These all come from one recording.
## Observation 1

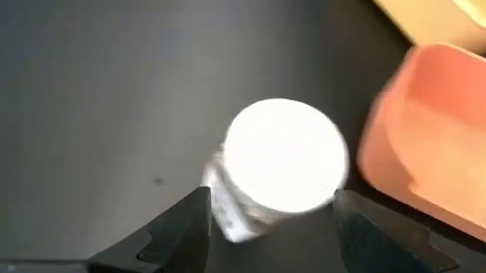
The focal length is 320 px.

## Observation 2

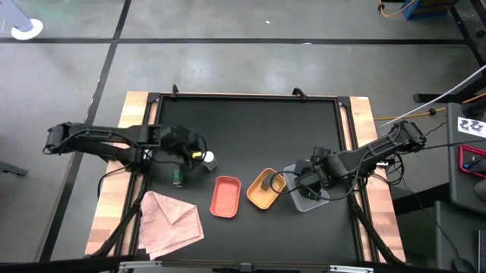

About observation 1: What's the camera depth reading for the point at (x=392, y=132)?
The image puts the point at (x=392, y=132) at a depth of 19.3cm.
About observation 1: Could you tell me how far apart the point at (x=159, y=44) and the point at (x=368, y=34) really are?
As the crow flies, the point at (x=159, y=44) to the point at (x=368, y=34) is 18.5cm.
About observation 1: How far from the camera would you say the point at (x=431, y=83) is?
The image puts the point at (x=431, y=83) at a depth of 25.0cm.
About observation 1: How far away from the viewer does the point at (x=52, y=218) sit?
Judging by eye, the point at (x=52, y=218) is 19.5cm from the camera.
